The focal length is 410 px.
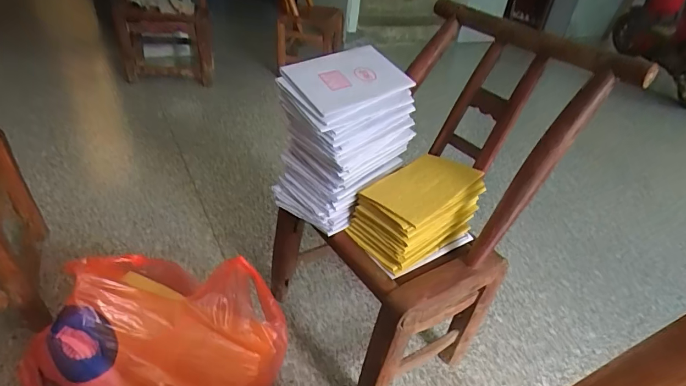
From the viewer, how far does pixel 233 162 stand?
1.434 m

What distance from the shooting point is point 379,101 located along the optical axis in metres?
0.672

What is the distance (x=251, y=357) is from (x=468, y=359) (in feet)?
1.598

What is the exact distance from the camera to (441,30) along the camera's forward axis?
0.862 metres

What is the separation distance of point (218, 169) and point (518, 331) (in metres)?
1.014

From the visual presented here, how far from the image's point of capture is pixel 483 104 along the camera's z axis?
0.776 meters

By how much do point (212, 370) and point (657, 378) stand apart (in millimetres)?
606

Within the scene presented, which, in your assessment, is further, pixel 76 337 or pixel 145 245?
pixel 145 245

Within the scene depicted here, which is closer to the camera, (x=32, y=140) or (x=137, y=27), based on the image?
(x=32, y=140)

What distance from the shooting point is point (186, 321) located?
69.4 cm

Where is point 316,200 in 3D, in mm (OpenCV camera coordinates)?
(-47, 13, 719)

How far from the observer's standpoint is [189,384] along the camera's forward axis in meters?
0.649

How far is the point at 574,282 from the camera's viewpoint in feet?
3.757

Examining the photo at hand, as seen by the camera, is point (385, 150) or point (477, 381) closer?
point (385, 150)

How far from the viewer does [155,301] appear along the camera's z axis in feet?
2.213

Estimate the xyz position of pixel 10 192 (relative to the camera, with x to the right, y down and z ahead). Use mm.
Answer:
(-791, -2, 977)

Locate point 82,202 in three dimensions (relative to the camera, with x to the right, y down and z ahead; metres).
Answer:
(-0.742, 0.026, 1.171)

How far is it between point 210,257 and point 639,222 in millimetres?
1360

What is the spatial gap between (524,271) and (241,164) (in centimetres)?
95.7

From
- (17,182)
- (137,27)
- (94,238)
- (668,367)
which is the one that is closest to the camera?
(668,367)

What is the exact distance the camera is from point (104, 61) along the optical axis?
2103 mm

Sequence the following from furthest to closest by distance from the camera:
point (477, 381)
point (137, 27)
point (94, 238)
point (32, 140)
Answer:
point (137, 27) > point (32, 140) > point (94, 238) > point (477, 381)

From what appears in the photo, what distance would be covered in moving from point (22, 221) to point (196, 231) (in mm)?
400
